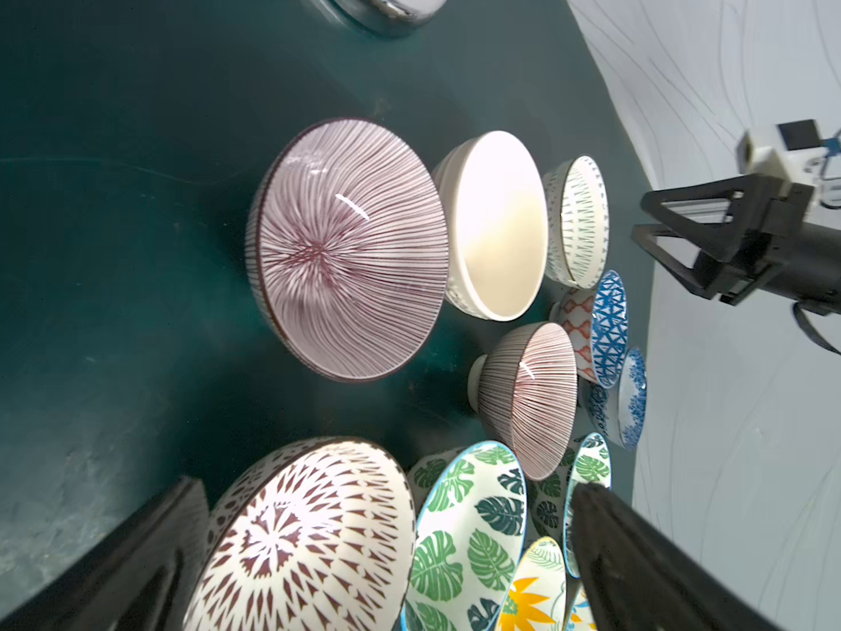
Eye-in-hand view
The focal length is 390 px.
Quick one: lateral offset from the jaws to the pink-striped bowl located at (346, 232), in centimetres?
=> 2.4 to the left
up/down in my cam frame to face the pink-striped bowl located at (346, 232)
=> up
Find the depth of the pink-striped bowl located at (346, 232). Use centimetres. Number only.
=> 21.7
